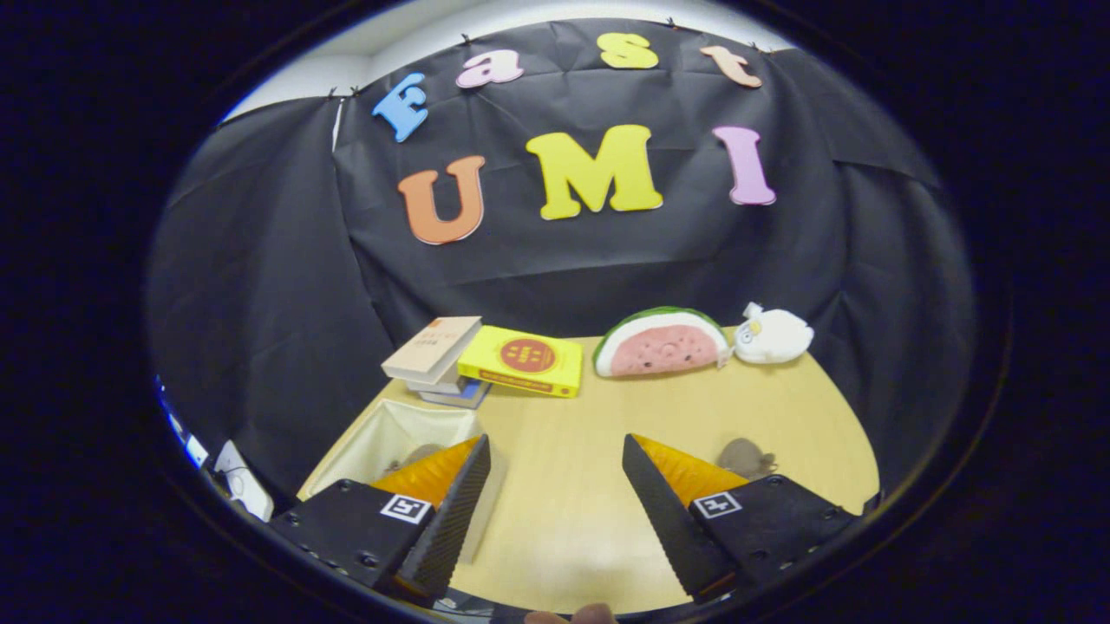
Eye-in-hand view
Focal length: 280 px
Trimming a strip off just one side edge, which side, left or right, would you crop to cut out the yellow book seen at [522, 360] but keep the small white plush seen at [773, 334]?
Left

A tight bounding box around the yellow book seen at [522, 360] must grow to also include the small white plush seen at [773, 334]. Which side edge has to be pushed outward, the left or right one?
Right

